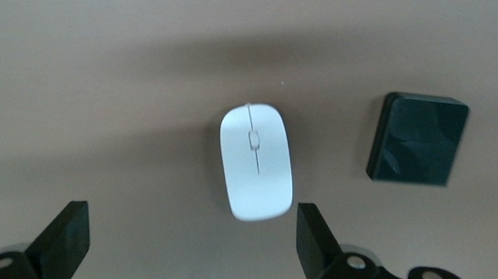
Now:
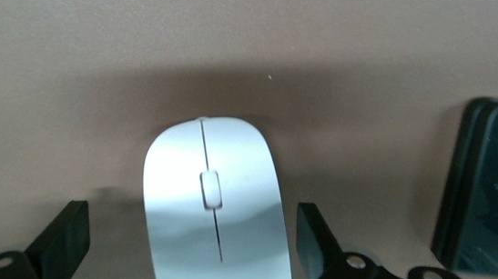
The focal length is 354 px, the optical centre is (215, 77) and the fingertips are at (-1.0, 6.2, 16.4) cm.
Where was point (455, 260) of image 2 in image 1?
[375, 171]
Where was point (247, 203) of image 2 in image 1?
[270, 144]
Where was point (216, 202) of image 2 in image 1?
[256, 145]
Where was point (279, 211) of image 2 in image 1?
[287, 151]
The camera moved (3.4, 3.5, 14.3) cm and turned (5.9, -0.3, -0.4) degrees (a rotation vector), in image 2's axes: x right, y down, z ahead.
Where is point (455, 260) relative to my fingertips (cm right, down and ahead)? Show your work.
In image 1: (375, 171)
Lens distortion: small
Corrected for the turn = (375, 171) rotated by (-5.9, 0.3, 0.4) degrees = (382, 213)
Disparity in x = 382 - 455 = -73 px
Pixels from centre = 382 - 215 = 167 px
Depth = (focal length * move right - pixels from centre * move ahead) / disparity = (354 * 3.4 - 167 * 14.3) / (-73) = (1203.6 - 2388.1) / (-73) = -1184.5 / (-73) = 16.2 cm
Right of the camera ≈ 11.1 cm
Down from the camera ≈ 8.4 cm
Offset = (right, down, depth) - fingertips = (11.1, 8.4, 16.2) - (-1.0, 6.2, 16.4) = (12.1, 2.2, -0.2) cm
Between the fingers? no
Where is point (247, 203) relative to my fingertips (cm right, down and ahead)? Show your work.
In image 1: (270, 144)
Lens distortion: small
Corrected for the turn = (270, 144) rotated by (-5.9, 0.3, 0.4) degrees = (273, 183)
Disparity in x = 273 - 247 = 26 px
Pixels from centre = 273 - 215 = 58 px
Depth = (focal length * move right - pixels from centre * move ahead) / disparity = (354 * 3.4 - 58 * 14.3) / 26 = (1203.6 - 829.4) / 26 = 374.2 / 26 = 14.4 cm
Right of the camera = (x - centre x) * depth / focal length = (247 - 215) * 14.4 / 354 = 1.3 cm
Down from the camera = (y - centre y) * depth / focal length = (203 - 77) * 14.4 / 354 = 5.1 cm
Offset = (right, down, depth) - fingertips = (1.3, 5.1, 14.4) - (-1.0, 6.2, 16.4) = (2.3, -1.1, -2.0) cm
Between the fingers? maybe
